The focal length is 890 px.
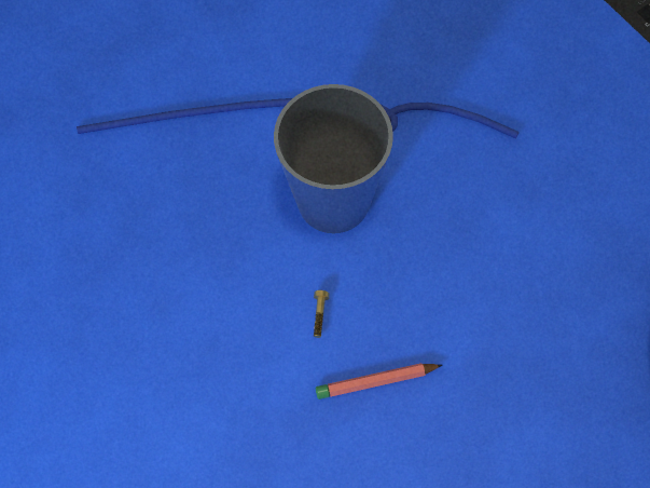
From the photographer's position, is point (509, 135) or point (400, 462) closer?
point (400, 462)

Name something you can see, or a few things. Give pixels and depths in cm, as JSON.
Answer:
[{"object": "pencil", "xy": [374, 380], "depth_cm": 61.9}, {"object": "bolt", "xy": [319, 311], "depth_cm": 63.9}, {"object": "cup", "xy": [333, 153], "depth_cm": 67.0}]

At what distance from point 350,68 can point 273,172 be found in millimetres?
113

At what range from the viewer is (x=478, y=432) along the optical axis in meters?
0.613

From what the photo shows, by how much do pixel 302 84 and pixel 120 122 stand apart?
0.489 ft

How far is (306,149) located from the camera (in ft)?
2.140

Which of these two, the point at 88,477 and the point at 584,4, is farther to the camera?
the point at 584,4

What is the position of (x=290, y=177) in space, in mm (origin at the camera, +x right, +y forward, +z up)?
(-23, 590, 44)

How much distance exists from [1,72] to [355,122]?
0.310 metres

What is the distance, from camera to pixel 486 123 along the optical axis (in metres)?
0.701

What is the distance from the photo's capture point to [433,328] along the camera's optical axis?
0.642m

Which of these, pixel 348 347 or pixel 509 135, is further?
pixel 509 135

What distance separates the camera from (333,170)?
688 mm

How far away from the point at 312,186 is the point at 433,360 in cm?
15.9

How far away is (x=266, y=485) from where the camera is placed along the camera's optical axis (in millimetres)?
601

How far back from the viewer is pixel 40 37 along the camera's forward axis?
74.3 cm

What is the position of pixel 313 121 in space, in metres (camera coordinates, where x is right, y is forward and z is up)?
(-0.008, 0.630, 0.087)

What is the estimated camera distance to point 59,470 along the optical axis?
1.991ft
